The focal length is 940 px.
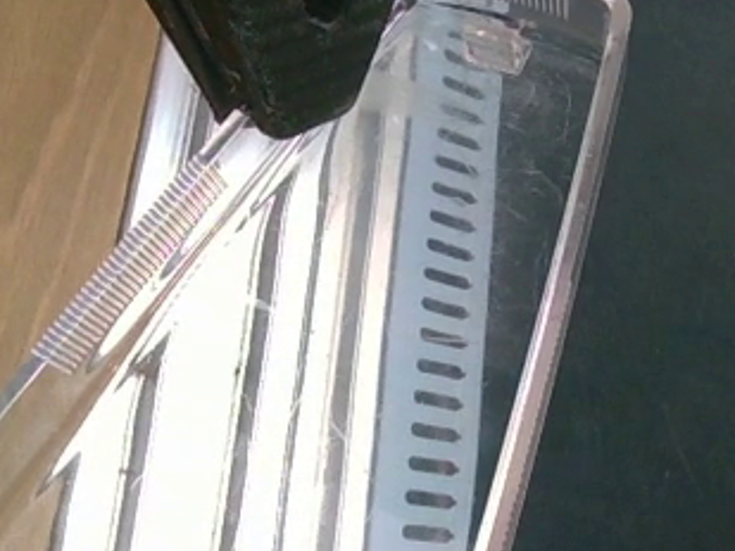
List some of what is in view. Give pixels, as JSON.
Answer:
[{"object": "clear plastic case", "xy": [334, 385]}]

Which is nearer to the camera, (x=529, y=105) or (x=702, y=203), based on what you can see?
(x=529, y=105)

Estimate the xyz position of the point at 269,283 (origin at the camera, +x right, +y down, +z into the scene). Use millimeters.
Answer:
(-30, 3, 302)

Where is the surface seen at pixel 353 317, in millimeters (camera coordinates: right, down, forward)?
(-4, 14, 312)

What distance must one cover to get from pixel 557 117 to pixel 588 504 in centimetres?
15.5

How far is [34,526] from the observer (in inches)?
10.00

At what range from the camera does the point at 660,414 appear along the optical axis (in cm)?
36.8

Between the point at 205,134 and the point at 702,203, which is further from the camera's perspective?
the point at 702,203

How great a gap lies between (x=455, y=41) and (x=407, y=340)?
120 mm

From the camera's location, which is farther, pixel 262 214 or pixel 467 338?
pixel 467 338

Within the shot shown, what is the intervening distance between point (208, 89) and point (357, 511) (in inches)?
7.94

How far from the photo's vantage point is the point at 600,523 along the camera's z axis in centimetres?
34.0

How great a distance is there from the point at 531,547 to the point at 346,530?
0.07m

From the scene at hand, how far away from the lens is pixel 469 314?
335 millimetres

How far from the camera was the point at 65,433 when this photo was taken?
0.13m

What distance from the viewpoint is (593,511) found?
340 mm

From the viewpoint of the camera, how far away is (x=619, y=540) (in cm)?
34.2

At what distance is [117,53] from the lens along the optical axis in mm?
298
